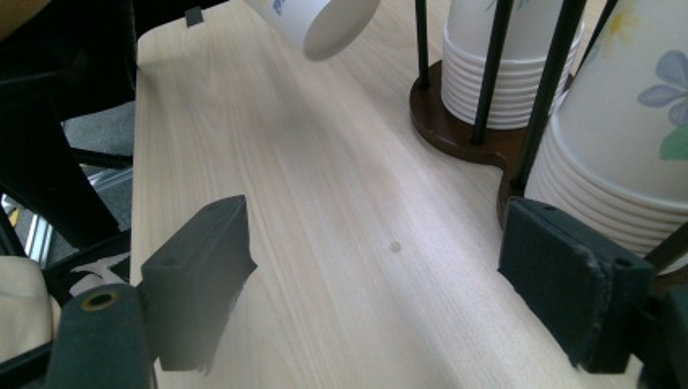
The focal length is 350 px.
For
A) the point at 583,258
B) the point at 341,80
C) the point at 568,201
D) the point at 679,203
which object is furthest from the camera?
the point at 341,80

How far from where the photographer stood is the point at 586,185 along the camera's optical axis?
129mm

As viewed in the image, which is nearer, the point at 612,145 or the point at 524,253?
the point at 524,253

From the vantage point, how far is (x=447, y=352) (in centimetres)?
15.5

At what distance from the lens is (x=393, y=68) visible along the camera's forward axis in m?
0.287

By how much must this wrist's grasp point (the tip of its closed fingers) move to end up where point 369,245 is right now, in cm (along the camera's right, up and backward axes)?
(0.6, -1.9, -8.2)

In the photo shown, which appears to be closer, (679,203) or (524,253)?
(524,253)

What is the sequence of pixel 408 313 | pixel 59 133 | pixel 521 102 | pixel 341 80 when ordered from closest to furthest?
pixel 408 313 → pixel 521 102 → pixel 341 80 → pixel 59 133

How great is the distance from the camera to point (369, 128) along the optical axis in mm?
249

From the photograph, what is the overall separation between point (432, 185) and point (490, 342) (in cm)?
9.1

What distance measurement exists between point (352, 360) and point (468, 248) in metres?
0.080

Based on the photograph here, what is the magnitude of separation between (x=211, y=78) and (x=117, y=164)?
112.6 cm

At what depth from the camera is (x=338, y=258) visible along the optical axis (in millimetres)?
193

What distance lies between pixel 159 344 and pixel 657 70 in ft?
0.453

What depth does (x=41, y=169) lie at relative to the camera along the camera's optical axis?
1.251 feet

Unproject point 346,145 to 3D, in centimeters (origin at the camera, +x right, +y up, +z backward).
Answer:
(0.3, 3.5, -24.4)

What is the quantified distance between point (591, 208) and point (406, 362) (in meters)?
0.098

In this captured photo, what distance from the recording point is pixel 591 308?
66 mm

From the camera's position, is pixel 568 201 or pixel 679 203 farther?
pixel 568 201

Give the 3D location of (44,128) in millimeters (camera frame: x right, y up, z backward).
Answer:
(-305, 68, -358)

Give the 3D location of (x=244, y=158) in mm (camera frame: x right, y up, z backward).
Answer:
(-71, 27, -256)

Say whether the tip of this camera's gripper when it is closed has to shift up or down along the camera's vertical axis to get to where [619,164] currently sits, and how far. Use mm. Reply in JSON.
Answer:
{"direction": "up", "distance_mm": 18}

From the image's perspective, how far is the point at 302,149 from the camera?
0.817 feet

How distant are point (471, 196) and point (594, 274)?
0.452ft

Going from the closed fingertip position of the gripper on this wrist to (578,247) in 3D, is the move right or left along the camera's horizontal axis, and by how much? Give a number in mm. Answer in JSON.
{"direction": "right", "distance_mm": 38}

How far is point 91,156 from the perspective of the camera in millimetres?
1179

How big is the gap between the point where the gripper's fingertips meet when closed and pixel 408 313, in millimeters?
77
